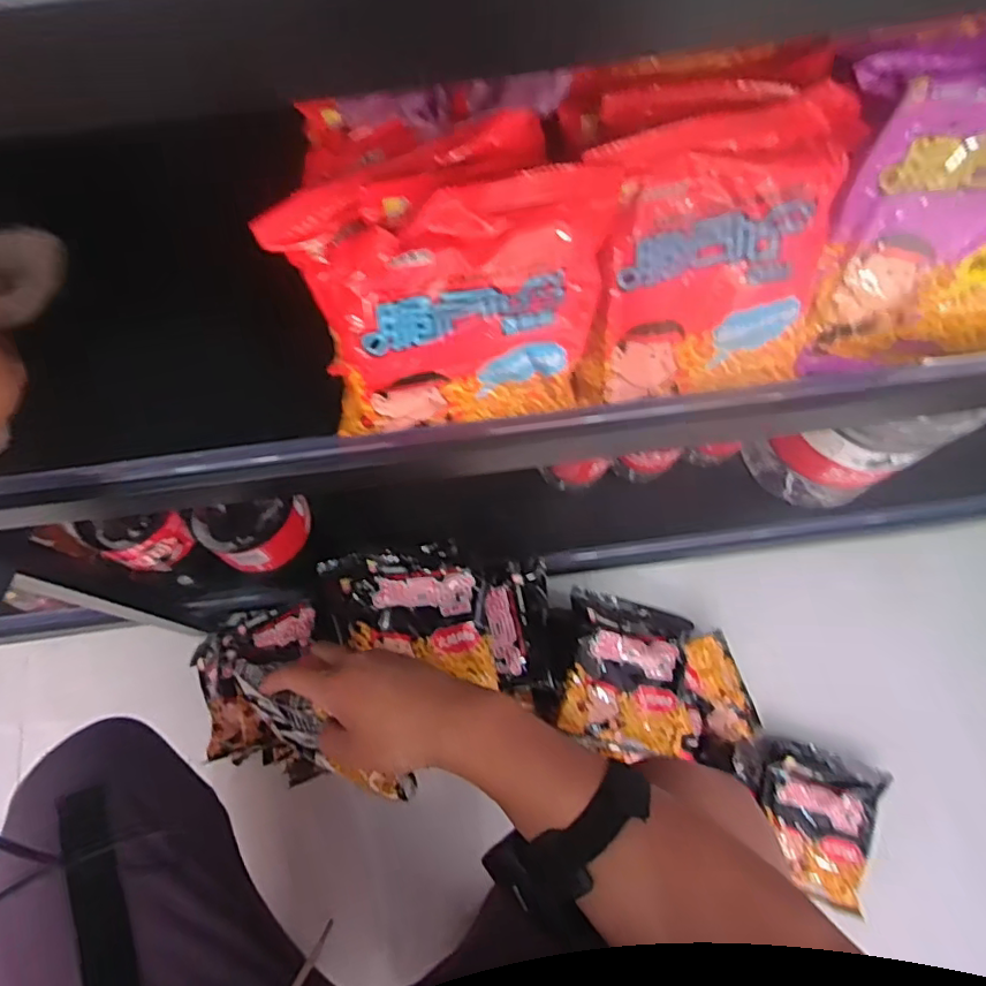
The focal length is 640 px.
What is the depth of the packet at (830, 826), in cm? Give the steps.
Edges: (824, 747), (825, 903)
Physical size ≈ 19.1 cm
Size in pixels = √((825 − 824)² + (903 − 747)²) = 156 px
Distance = focal length × physical size / size in pixels = 640 × 19.1 / 156 = 78.4 cm
